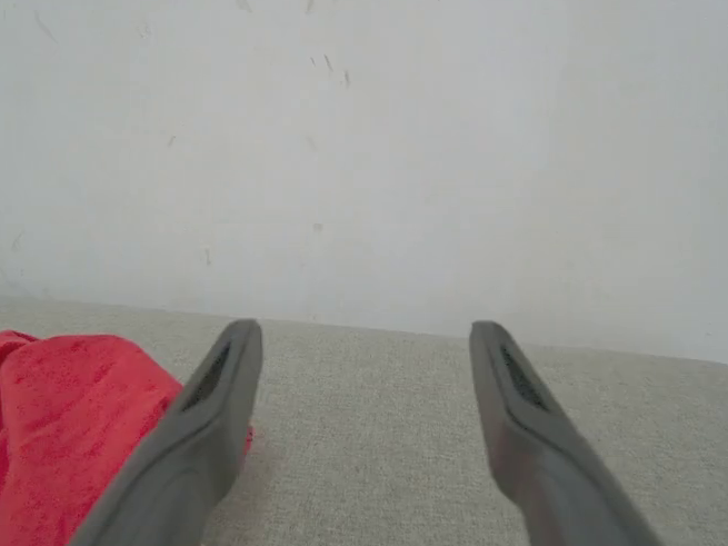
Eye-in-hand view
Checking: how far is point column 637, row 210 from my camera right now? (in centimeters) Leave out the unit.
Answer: 53.6
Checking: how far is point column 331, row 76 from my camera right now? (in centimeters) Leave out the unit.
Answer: 51.3
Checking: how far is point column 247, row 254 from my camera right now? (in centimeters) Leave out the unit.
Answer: 60.4
